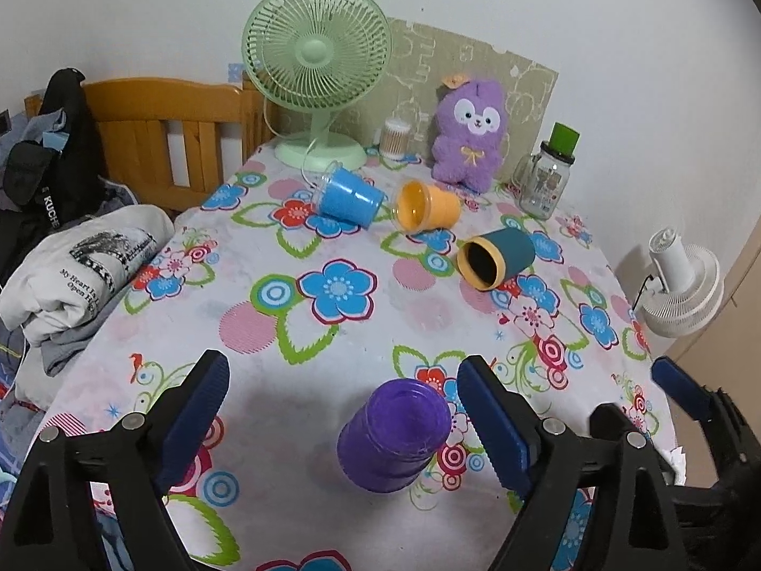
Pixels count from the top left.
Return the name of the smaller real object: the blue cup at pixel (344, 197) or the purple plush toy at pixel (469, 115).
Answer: the blue cup
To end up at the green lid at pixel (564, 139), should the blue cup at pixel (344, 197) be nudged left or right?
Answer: right
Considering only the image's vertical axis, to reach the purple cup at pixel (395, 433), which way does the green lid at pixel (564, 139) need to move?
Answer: down
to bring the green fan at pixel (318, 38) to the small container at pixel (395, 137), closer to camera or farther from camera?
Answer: farther
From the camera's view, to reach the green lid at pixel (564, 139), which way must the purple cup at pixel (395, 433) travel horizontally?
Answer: right
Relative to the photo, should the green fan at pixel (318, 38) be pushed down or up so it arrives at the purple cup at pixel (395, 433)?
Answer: down
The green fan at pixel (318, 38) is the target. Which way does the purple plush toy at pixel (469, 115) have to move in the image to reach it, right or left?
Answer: left
